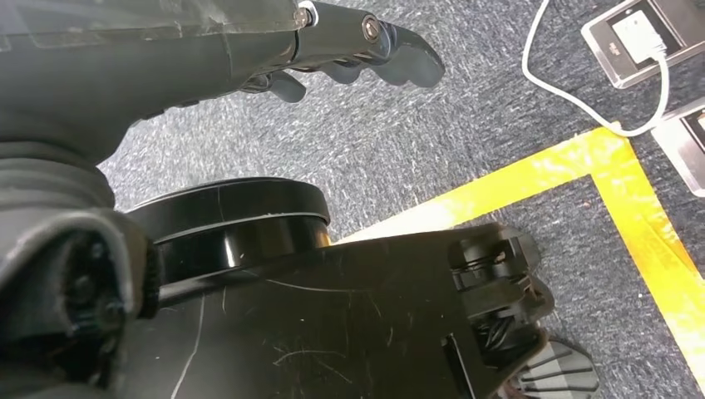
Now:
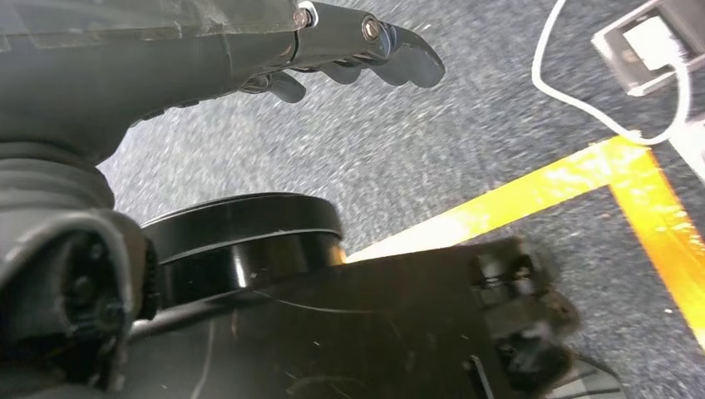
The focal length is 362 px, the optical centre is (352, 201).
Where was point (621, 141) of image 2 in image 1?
[603, 132]
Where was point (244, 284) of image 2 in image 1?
[233, 264]
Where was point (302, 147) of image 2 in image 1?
[292, 132]
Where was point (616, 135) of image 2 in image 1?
[599, 126]
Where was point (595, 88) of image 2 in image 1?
[581, 80]
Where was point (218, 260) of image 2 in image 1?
[208, 241]
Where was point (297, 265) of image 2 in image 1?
[284, 247]
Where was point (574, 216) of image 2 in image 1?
[557, 204]
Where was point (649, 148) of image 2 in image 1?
[630, 139]
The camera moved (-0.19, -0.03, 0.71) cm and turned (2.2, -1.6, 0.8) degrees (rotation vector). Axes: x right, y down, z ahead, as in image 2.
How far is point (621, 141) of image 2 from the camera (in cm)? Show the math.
Match in image 1: (603, 132)
Lens distortion: small
With the camera's turn undone = (603, 132) rotated by (-2.2, 1.6, -0.8) degrees = (616, 141)
Shift in x = 616 − 621 = -5 px, too small to triangulate
Depth by eye ≈ 50.6 cm
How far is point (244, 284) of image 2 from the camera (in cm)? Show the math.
Match in image 1: (233, 264)
Lens distortion: small
With the camera's turn undone = (233, 264) rotated by (-2.2, 1.6, -0.8) degrees = (244, 279)
Shift in y = 279 − 284 = -5 px, too small to triangulate
Depth by eye ≈ 13.4 cm
